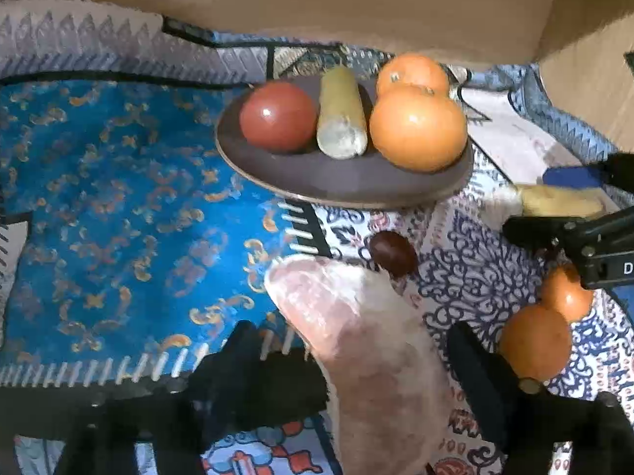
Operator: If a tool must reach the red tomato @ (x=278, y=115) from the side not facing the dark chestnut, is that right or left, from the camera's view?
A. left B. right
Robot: A. left
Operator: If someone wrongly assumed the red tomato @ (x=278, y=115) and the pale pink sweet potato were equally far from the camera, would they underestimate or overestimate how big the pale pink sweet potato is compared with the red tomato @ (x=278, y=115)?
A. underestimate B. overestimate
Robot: B. overestimate
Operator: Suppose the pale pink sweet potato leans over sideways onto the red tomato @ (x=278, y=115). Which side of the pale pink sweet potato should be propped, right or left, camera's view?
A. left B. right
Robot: A. left
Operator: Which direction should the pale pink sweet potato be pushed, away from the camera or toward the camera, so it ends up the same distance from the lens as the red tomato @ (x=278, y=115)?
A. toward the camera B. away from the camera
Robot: B. away from the camera
